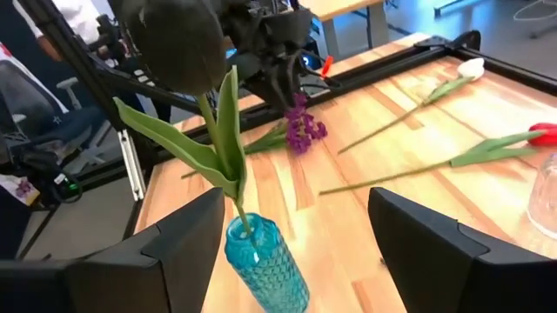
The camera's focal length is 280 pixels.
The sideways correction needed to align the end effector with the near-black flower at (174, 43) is 44 millimeters left.
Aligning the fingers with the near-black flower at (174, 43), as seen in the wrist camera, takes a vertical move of 57 millimeters up.
